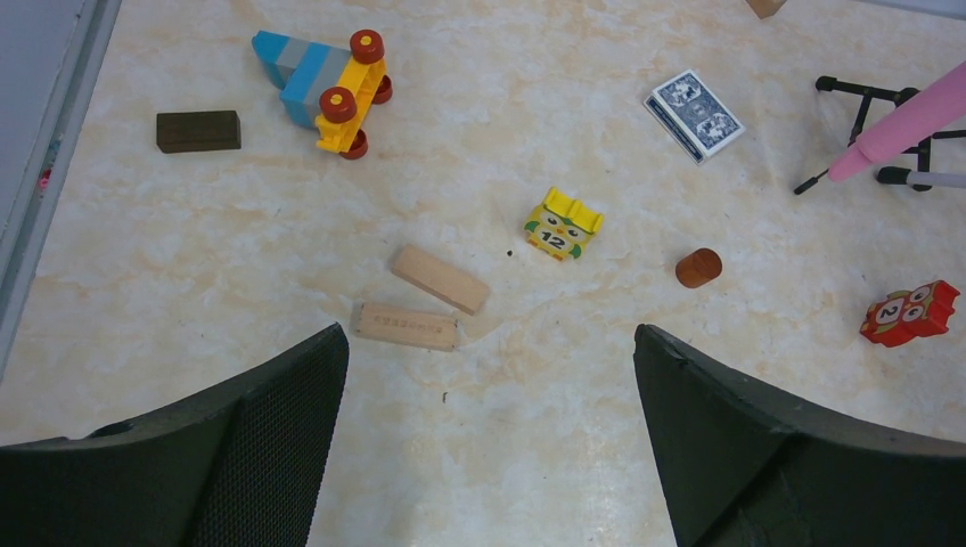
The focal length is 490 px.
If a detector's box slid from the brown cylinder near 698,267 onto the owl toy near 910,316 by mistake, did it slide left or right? right
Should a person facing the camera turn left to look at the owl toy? yes
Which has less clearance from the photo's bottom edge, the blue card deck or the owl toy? the owl toy
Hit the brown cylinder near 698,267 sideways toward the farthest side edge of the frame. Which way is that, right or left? left
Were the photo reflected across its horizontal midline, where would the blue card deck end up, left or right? right
